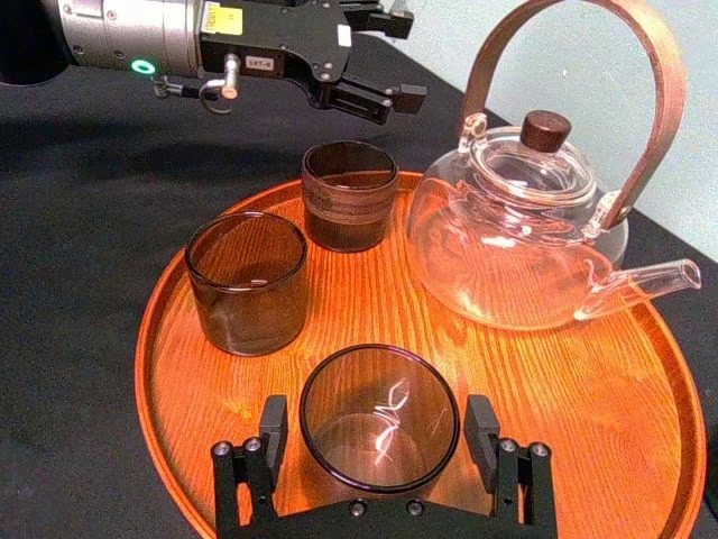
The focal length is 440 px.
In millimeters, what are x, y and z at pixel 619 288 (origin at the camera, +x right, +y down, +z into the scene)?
(149, 7, 253)

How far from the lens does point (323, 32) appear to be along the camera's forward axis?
30.1 cm

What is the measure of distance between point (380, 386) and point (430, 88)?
53.5 cm

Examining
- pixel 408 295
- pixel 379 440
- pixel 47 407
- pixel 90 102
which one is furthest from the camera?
pixel 90 102

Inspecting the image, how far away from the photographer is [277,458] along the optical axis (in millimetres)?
156

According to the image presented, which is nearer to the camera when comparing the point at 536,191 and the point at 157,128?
the point at 536,191

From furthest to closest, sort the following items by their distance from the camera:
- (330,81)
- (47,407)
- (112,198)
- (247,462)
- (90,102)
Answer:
(90,102) > (112,198) > (330,81) > (47,407) > (247,462)

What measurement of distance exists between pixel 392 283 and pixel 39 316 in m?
0.230

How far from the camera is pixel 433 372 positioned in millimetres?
188

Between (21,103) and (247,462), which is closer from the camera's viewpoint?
(247,462)

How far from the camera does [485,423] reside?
163mm

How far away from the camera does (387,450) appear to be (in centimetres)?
20.3

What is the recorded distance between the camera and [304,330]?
0.923 feet

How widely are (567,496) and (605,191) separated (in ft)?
0.550

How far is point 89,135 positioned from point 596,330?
1.616 ft

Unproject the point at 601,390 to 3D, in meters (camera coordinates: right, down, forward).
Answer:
(0.145, 0.069, 0.265)

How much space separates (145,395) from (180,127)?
1.121 ft

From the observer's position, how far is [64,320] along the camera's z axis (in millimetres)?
274

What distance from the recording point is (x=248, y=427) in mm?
230

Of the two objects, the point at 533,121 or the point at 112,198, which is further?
the point at 112,198

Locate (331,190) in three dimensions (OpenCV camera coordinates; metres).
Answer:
(-0.021, -0.059, 0.302)

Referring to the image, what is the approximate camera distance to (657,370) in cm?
27.8

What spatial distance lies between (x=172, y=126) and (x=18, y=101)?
17.6 centimetres
